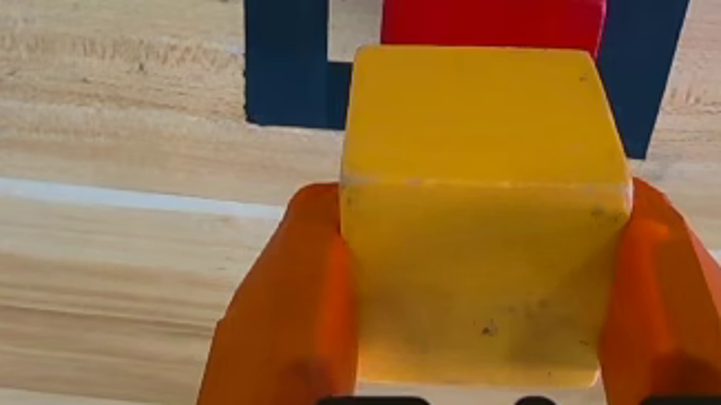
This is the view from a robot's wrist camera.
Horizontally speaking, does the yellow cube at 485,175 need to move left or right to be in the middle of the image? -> Left
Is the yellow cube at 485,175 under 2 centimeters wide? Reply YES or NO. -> NO
